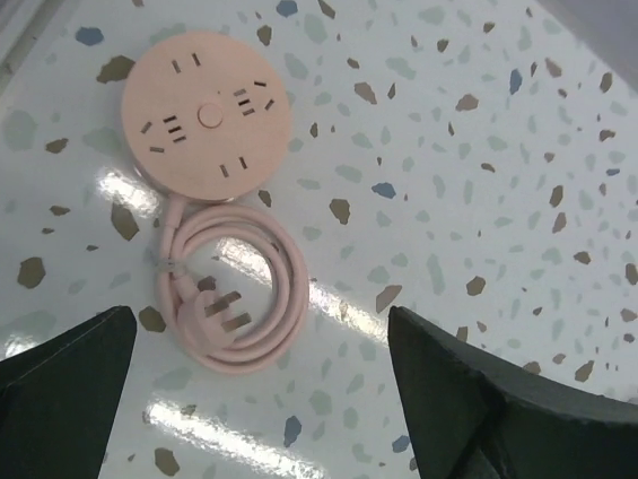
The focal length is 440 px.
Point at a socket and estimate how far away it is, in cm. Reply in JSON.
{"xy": [204, 106], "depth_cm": 25.9}
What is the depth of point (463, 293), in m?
0.34
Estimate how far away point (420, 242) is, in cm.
33.3
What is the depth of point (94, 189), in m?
0.27
